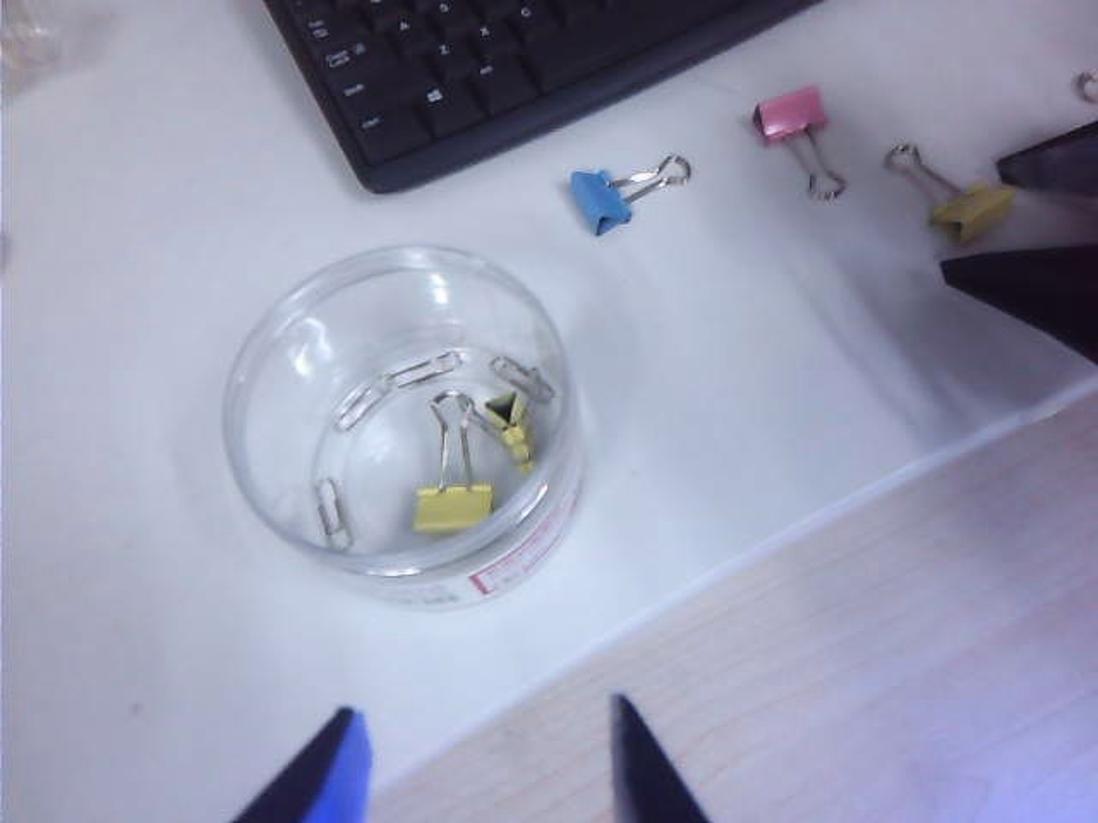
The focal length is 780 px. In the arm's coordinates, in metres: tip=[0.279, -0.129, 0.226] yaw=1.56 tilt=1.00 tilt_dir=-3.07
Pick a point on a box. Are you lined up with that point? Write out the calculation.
Box: at (407, 420)
Going straight down, the gripper lands at: (599, 796)
Error right in the picture ≈ -0.067 m
Error up in the picture ≈ 0.120 m
Picture right, in the arm's axes = (cos(yaw), sin(yaw)) = (cos(1.56), sin(1.56)) = (0.011, 1.000)
Picture up, in the arm's axes = (-sin(yaw), cos(yaw)) = (-1.000, 0.011)
Move = error right * picture right + error up * picture up = -0.067 * (0.011, 1.000) + 0.120 * (-1.000, 0.011) = (-0.121, -0.066) m
Target = tip + move = (0.279, -0.129) + (-0.121, -0.066) = (0.158, -0.195) m
Distance to move = sqrt((-0.121)^2 + (-0.066)^2) = 0.138 m
Lined up (within 0.02 m)? 0.138 >= 0.02, so no
